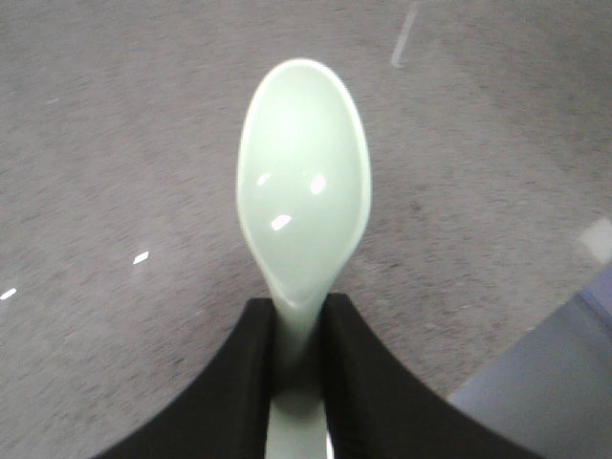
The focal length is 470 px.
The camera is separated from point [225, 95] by fifty centimetres.
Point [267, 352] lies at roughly nine centimetres from the camera.
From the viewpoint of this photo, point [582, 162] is forty-nine centimetres away.
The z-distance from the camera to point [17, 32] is fifty-two centimetres.
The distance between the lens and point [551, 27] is fifty-eight centimetres.
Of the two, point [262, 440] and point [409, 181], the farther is point [409, 181].
